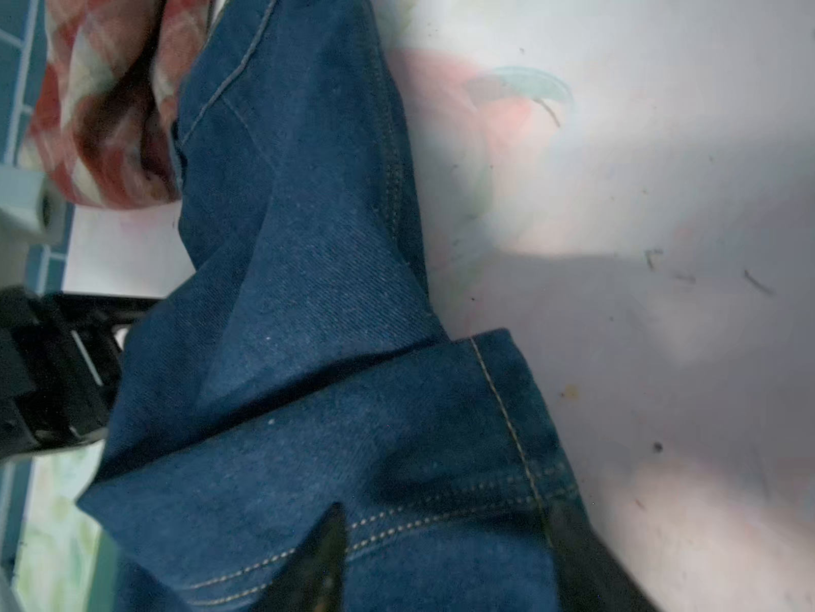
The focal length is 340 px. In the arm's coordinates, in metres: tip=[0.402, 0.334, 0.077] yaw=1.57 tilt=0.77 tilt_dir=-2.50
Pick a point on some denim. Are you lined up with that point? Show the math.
Denim: at (300, 391)
Going straight down, the gripper lands at: (508, 461)
Gap right in the image ≈ -0.059 m
Gap up in the image ≈ 0.028 m
Image right, in the arm's axes = (cos(yaw), sin(yaw)) = (cos(1.57), sin(1.57)) = (0.001, 1.000)
Image up, in the arm's axes = (-sin(yaw), cos(yaw)) = (-1.000, 0.001)
Move = gap right · image right + gap up · image up = -0.059 · (0.001, 1.000) + 0.028 · (-1.000, 0.001) = (-0.028, -0.059) m
New position = tip + move = (0.402, 0.334) + (-0.028, -0.059) = (0.374, 0.275) m
Distance to move = √((-0.028)² + (-0.059)²) = 0.065 m
Lined up (within 0.02 m)? 0.065 ≥ 0.02, so no
